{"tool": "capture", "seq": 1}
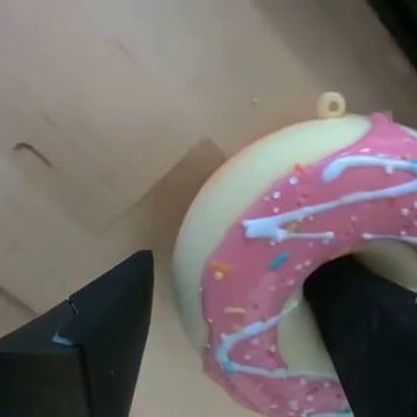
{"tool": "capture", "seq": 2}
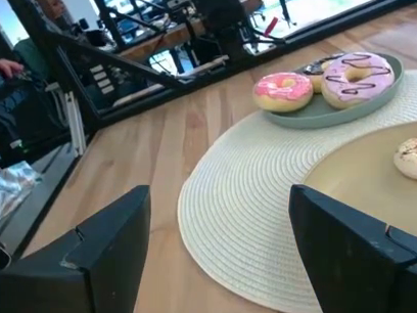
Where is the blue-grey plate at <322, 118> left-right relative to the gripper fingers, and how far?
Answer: 14.1 centimetres to the right.
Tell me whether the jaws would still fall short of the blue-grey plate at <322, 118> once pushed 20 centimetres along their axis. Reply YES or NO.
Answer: YES.
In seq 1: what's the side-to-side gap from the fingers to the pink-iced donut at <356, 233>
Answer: 2.1 centimetres to the right.
